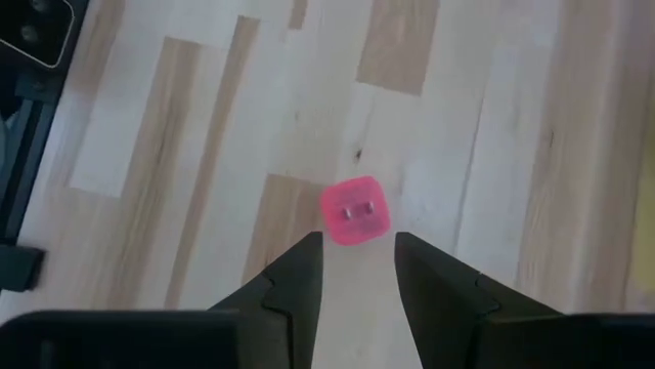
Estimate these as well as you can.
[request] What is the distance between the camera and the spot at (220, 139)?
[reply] 221 millimetres.
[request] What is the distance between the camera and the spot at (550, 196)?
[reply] 229 millimetres.
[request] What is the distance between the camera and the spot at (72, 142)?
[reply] 216 millimetres.
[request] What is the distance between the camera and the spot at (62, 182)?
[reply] 214 millimetres.
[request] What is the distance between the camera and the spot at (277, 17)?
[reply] 228 millimetres.
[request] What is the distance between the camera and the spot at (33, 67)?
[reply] 203 millimetres.
